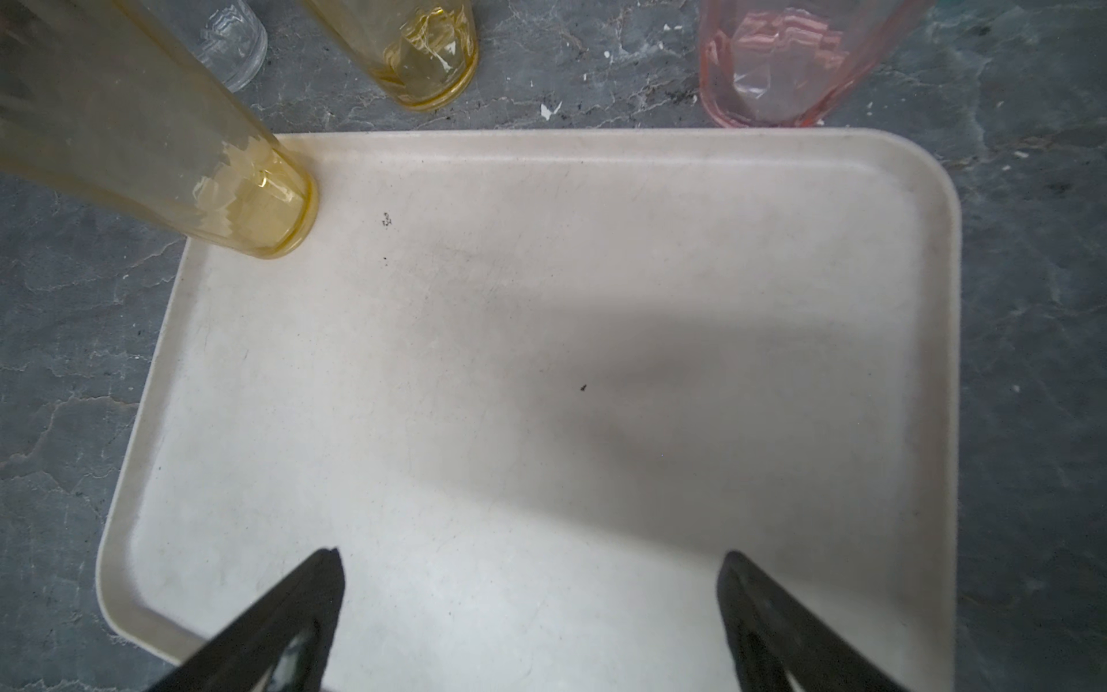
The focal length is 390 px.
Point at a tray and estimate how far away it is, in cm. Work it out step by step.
Location: (590, 358)
Edges: (139, 412), (956, 409)
Apparent size = √((956 − 139)² + (412 − 409)²) = 817 px
True size ≈ 39.0 cm
Distance = focal length × true size / apparent size = 390 × 39.0 / 817 = 18.6 cm
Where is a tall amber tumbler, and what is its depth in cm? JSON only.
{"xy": [124, 126], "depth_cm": 14.6}
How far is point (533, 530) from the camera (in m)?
0.171
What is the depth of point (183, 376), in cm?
23.6
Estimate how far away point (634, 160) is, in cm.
18.8
